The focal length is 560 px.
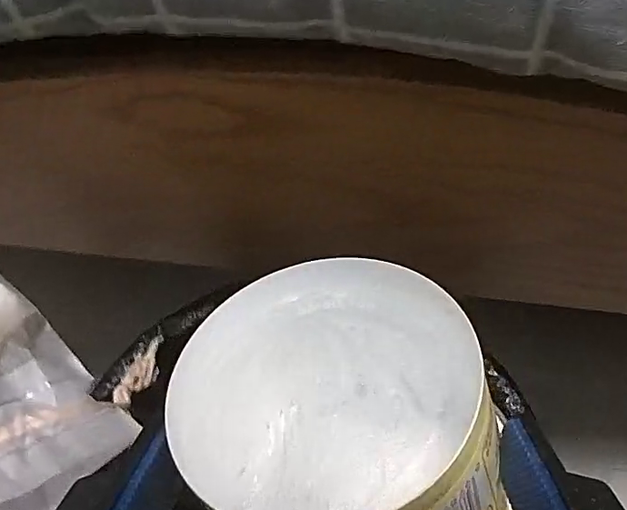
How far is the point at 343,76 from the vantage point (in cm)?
17.5

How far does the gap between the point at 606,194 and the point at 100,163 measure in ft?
0.723

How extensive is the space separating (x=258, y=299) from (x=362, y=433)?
0.042m

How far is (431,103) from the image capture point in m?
0.178

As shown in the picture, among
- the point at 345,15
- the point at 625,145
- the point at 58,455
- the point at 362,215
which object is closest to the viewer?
the point at 345,15

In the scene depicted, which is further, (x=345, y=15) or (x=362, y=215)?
(x=362, y=215)

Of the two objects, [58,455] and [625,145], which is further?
[625,145]

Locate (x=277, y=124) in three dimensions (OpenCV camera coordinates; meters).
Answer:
(-0.013, -0.048, 0.203)

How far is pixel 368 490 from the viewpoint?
0.087 m

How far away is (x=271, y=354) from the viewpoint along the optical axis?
0.366ft

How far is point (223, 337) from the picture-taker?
118 millimetres

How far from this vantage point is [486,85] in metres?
0.166

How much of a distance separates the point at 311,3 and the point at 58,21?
77mm

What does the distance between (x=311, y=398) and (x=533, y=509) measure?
46 millimetres

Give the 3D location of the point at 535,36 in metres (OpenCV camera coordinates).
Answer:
(0.053, -0.053, 0.120)

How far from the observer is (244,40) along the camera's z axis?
17.8 cm

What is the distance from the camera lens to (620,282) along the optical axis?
0.855 ft

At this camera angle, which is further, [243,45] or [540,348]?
[540,348]

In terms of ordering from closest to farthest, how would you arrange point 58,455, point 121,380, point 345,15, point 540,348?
1. point 345,15
2. point 58,455
3. point 121,380
4. point 540,348

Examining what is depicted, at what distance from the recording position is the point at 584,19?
0.367ft

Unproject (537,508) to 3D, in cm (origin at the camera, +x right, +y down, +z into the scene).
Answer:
(3.8, 4.4, 8.4)

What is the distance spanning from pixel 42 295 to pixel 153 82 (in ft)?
1.716
